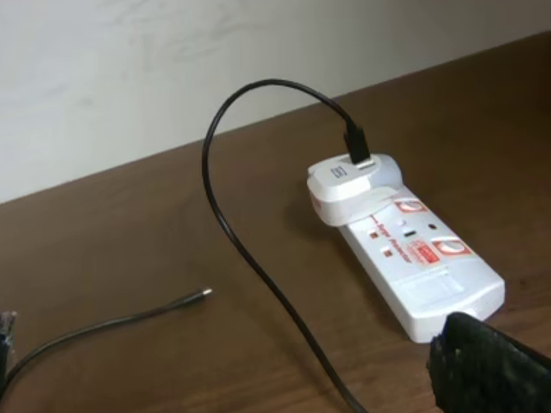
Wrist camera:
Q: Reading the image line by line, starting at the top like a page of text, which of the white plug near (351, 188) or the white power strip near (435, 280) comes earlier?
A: The white plug
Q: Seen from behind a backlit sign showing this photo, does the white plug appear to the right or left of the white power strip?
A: Right
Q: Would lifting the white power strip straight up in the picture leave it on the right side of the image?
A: Yes
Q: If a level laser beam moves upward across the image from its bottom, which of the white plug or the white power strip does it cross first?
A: The white power strip
